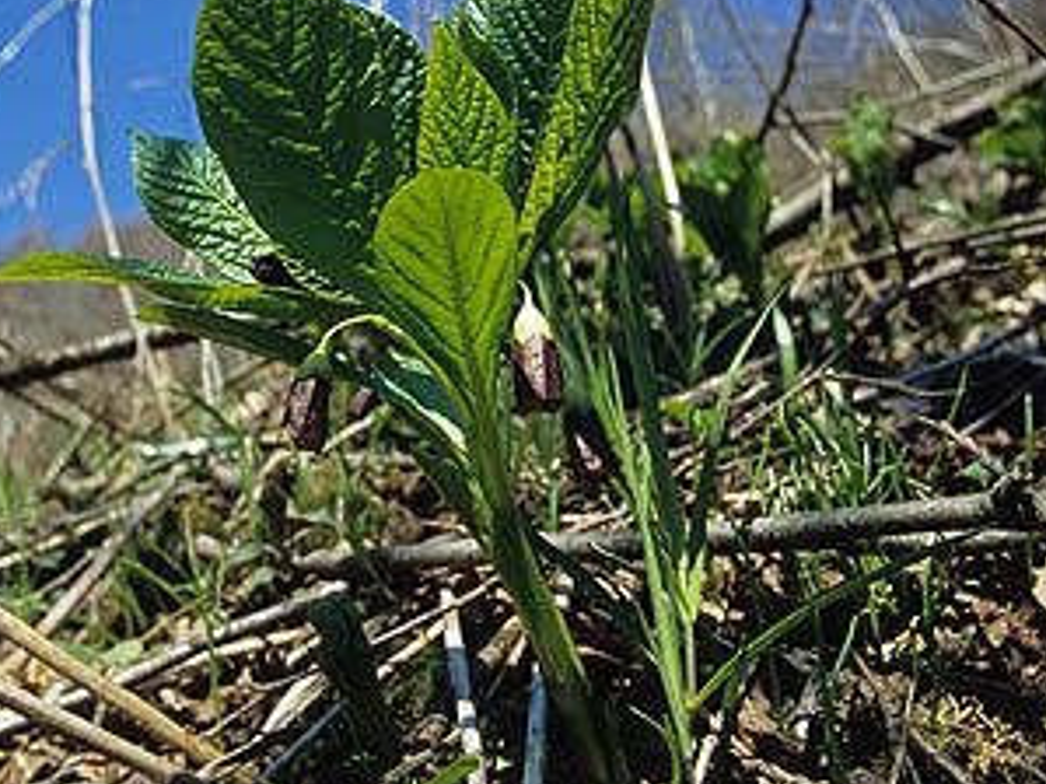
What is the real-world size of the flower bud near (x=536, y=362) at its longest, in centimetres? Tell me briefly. Best guess, 2.2 cm.
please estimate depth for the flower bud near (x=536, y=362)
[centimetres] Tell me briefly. Its depth is about 25.4 cm.
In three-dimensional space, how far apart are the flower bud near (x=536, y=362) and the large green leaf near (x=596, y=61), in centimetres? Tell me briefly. Roughly 5.6 cm.
